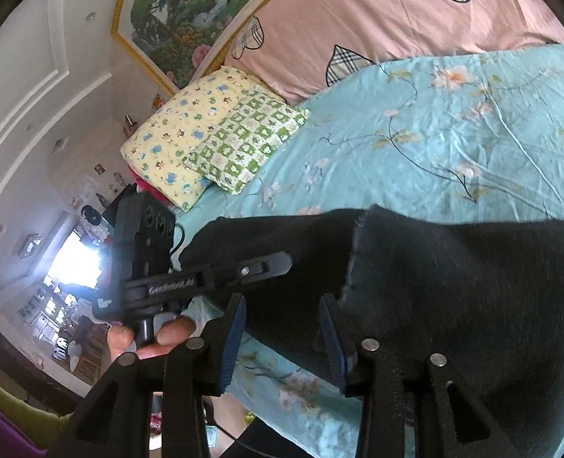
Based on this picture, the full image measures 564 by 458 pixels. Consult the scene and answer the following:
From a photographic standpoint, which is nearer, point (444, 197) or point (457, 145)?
point (444, 197)

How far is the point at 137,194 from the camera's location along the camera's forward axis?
7.22 inches

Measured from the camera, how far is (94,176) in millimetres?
2277

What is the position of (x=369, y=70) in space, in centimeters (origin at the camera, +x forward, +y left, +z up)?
(48.2, -22.8, 41.8)

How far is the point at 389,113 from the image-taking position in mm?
379

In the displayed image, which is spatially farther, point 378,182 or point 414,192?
point 378,182

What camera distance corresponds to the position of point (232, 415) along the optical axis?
0.947 meters

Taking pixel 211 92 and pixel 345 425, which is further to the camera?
pixel 211 92

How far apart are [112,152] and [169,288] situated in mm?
3287

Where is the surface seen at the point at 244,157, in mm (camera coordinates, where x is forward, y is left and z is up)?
(624, 103, 197)

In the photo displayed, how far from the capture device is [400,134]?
31.2cm

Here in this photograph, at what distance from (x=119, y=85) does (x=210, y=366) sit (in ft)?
9.042

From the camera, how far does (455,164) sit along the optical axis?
0.208 m

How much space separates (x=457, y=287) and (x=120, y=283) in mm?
241

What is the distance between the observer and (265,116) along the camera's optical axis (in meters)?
0.642

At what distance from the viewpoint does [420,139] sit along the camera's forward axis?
27.6 cm

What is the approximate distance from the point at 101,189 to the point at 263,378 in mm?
3234

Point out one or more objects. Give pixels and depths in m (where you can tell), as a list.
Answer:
- framed painting [184, 26]
- bedsheet [303, 403]: 0.142 m
- yellow pillow [177, 139]: 0.661 m
- green-checked pillow [245, 139]: 0.633 m
- pants [455, 285]: 0.117 m
